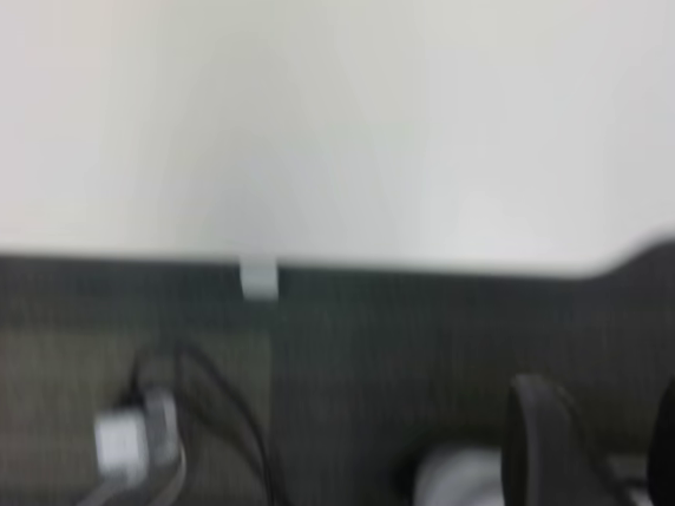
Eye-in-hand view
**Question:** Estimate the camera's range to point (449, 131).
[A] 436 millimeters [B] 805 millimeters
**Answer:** A

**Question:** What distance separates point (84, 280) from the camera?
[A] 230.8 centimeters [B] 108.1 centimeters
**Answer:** B

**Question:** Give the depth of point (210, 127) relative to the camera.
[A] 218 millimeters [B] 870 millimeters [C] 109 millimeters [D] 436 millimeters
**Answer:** D

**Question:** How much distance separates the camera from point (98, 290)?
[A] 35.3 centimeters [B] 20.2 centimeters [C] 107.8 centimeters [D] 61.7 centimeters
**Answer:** C

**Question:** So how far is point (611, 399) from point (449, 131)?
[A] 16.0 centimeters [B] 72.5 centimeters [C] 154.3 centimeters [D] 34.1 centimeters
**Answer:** B

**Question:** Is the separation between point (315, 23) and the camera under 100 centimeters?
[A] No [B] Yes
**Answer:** B

